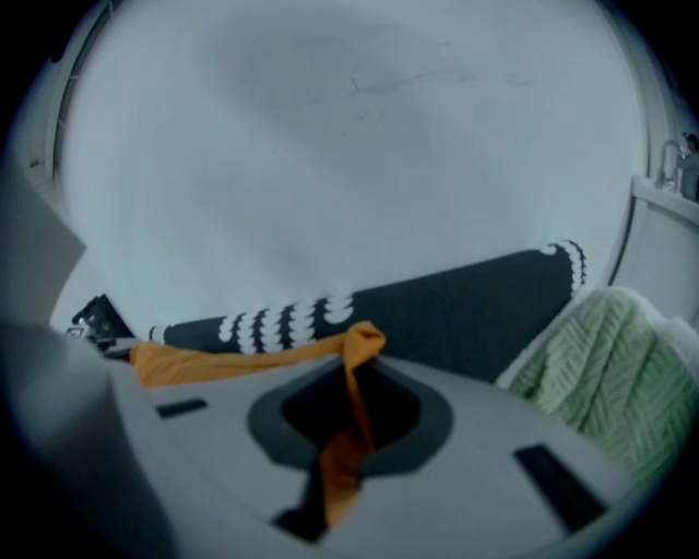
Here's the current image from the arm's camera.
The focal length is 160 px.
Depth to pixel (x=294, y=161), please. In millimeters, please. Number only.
189
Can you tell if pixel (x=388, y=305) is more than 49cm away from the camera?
No
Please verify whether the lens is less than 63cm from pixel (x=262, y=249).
Yes
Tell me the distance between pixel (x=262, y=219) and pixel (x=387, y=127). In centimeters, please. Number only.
22.0
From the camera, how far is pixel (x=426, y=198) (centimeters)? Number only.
20.1
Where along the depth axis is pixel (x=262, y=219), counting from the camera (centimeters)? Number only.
23.1
